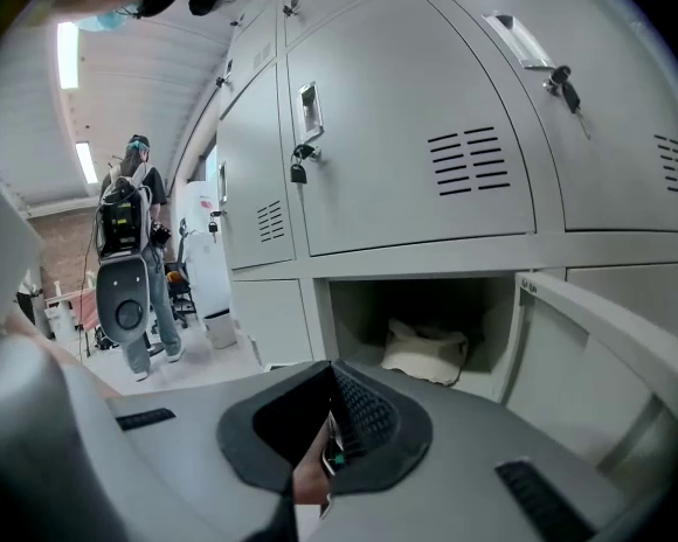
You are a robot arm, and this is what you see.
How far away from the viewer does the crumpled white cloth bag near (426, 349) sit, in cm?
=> about 27.8 centimetres
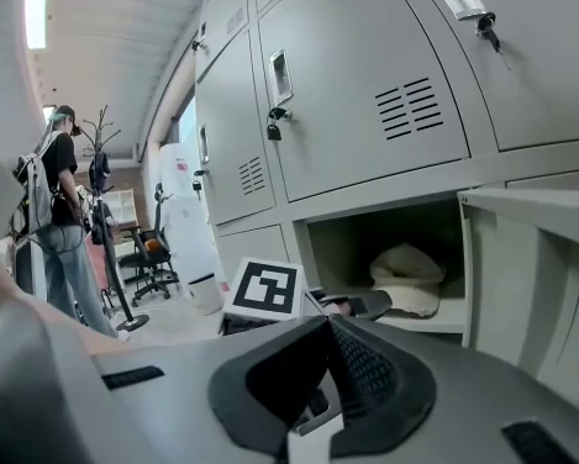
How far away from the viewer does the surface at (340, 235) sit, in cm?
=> about 44.0 centimetres
